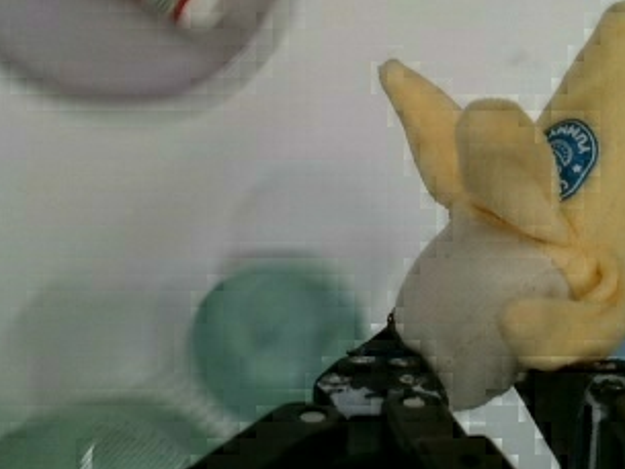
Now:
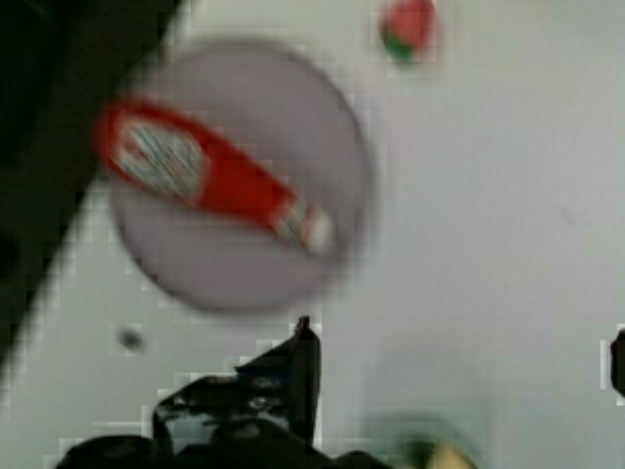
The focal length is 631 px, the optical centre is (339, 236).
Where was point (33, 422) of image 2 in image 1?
out of view
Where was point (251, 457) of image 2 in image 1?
on the gripper
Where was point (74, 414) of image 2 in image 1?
out of view
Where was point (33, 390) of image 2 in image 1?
out of view
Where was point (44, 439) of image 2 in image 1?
out of view
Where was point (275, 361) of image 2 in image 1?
on the gripper
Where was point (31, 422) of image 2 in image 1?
out of view
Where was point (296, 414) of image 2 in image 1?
on the gripper
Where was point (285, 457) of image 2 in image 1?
on the gripper
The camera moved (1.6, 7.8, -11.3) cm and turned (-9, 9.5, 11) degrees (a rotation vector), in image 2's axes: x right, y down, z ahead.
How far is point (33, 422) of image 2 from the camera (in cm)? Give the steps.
In image 1: out of view, so can't triangulate
Estimated depth ≈ 55.9 cm
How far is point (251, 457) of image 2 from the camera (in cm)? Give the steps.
In image 1: it moves with the camera, so can't triangulate
Estimated depth ≈ 9.5 cm
